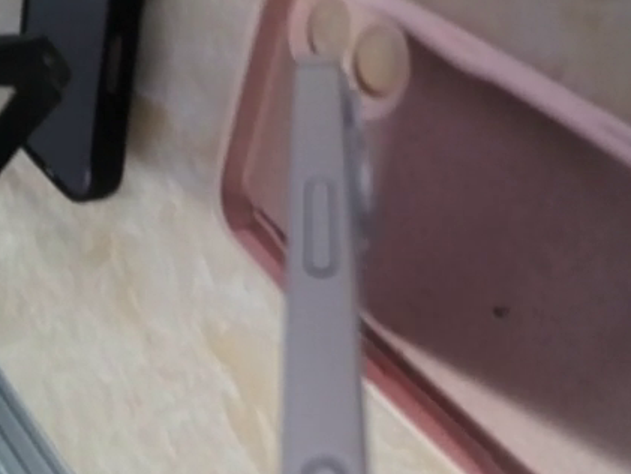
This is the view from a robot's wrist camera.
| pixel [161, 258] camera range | 9.7 in. |
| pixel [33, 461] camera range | 14.9 in. |
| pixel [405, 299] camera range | 6.6 in. |
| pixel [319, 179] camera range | 3.7 in. |
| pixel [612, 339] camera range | 5.2 in. |
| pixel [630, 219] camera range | 5.0 in. |
